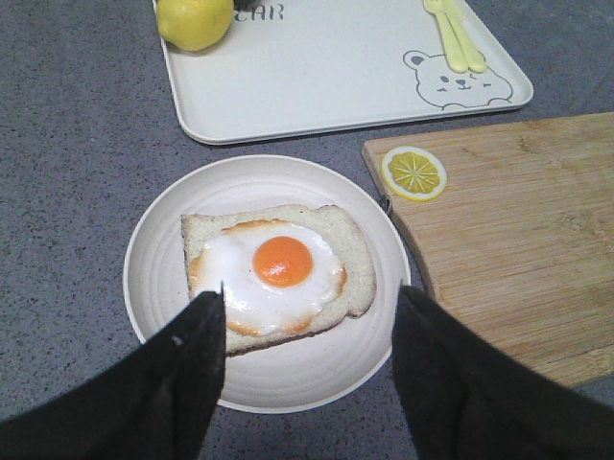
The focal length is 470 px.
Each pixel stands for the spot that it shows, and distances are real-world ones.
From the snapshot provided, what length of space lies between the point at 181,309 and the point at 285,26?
347 mm

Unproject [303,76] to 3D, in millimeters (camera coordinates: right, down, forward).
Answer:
(-4, -137, 485)

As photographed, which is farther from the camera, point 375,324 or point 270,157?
point 270,157

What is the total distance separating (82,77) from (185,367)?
16.89 inches

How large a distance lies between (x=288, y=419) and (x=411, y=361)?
22.4cm

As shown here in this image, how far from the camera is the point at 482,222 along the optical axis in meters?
0.39

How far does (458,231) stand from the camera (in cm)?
38.4

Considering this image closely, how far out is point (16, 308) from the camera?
0.31 metres

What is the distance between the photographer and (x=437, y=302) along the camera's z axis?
343 mm

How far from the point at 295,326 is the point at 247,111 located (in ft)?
0.72

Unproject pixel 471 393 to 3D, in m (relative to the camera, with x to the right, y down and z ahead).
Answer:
(0.027, 0.030, 0.077)

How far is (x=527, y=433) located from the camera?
0.06 metres

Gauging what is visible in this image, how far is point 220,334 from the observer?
0.11m

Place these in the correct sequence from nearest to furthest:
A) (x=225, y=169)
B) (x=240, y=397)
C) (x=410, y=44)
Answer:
(x=240, y=397), (x=225, y=169), (x=410, y=44)

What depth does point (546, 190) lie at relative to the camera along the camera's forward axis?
1.393 ft

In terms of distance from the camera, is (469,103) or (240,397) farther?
(469,103)

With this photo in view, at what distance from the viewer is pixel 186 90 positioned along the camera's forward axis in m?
0.45

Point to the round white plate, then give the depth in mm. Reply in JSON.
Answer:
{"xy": [158, 288], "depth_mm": 327}
